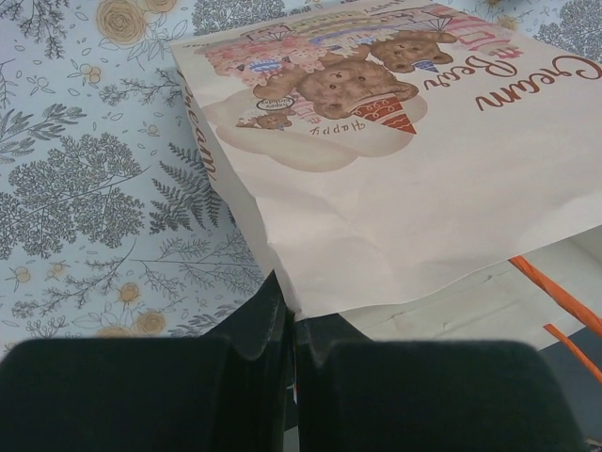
the surface at <518, 75> vs the surface at <265, 142>, which is further away
surface at <518, 75>
How far off is the surface at <140, 292> from whoever took this picture? (in m)
0.37
I want to know how far the surface at <41, 259> is from the camera. (in m)
0.34
